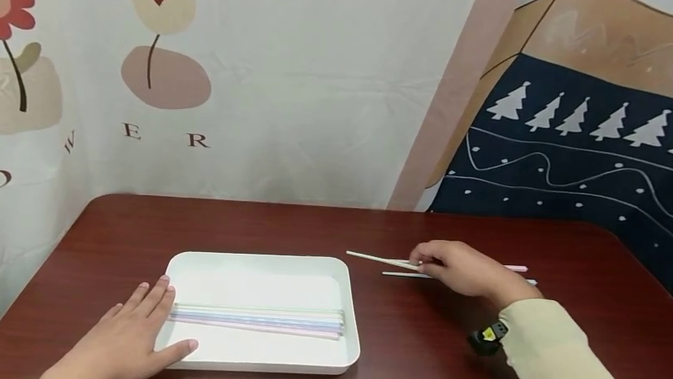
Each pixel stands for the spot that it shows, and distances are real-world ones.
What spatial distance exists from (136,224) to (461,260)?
1.765 feet

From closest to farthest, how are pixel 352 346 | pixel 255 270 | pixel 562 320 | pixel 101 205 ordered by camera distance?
pixel 562 320
pixel 352 346
pixel 255 270
pixel 101 205

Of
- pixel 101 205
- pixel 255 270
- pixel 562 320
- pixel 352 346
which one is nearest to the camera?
pixel 562 320

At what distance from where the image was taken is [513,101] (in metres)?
0.645

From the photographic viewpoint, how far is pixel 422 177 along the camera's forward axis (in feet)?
2.361

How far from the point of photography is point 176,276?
53.5cm

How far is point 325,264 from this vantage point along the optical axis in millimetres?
611

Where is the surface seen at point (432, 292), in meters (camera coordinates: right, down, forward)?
(0.149, 0.180, 0.630)

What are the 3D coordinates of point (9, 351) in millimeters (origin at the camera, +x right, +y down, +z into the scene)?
(-427, 237, 445)

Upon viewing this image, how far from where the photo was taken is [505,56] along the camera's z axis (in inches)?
23.50

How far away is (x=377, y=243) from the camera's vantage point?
0.697 meters

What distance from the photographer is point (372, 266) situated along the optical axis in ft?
2.107

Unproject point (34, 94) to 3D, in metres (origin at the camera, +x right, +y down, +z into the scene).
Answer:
(-0.410, -0.144, 0.472)

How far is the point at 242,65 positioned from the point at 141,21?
0.505 feet

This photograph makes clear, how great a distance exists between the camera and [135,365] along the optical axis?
0.383m

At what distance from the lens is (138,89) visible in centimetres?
57.8

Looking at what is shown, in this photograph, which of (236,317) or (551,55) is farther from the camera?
(551,55)

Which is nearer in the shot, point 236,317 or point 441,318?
point 236,317

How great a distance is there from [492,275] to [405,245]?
211mm

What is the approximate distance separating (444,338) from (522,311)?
0.450 feet

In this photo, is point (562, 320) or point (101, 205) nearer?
point (562, 320)

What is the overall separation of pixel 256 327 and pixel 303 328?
2.54 inches

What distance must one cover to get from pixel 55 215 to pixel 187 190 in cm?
22.3
